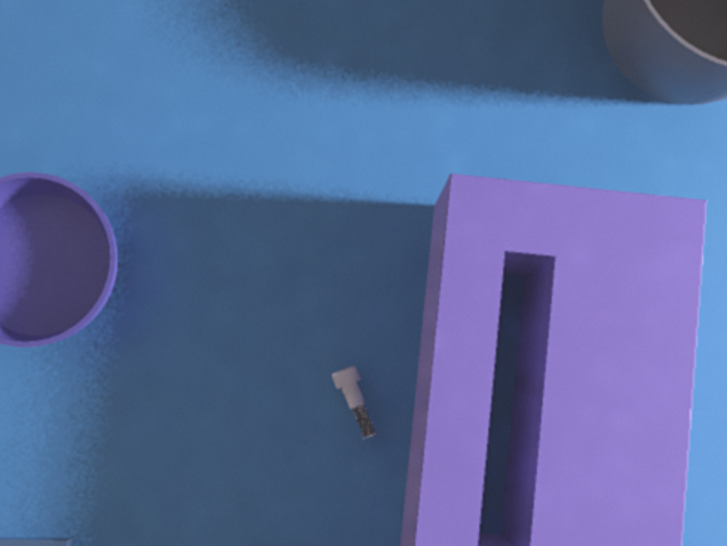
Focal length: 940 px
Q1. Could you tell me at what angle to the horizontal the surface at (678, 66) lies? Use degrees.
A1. approx. 84°

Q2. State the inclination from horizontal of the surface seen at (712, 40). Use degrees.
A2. approx. 0°

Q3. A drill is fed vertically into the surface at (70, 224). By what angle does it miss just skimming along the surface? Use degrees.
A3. approx. 90°

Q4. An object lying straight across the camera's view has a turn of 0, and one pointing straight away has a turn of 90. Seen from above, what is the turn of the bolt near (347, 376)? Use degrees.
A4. approx. 68°

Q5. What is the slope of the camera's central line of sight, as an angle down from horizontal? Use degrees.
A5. approx. 82°

